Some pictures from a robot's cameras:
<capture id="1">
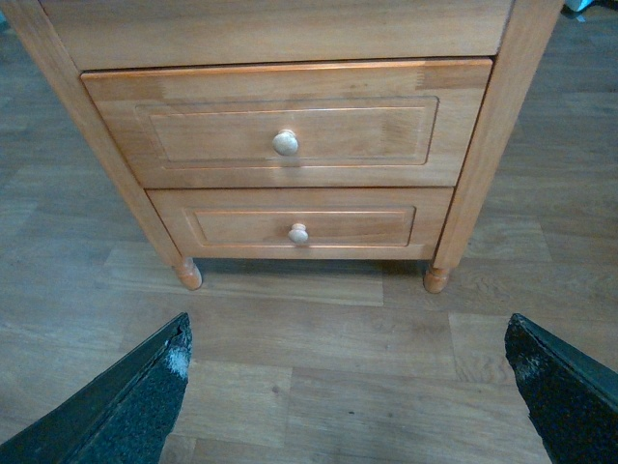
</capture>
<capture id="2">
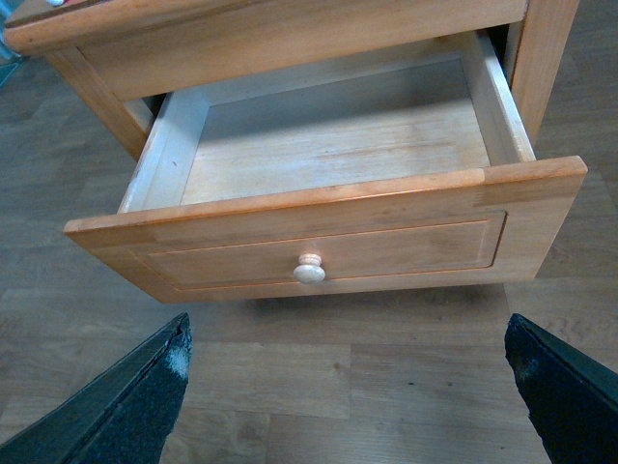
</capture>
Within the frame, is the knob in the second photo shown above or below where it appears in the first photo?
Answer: below
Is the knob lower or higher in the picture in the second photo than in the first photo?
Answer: lower
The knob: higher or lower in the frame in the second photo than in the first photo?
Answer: lower
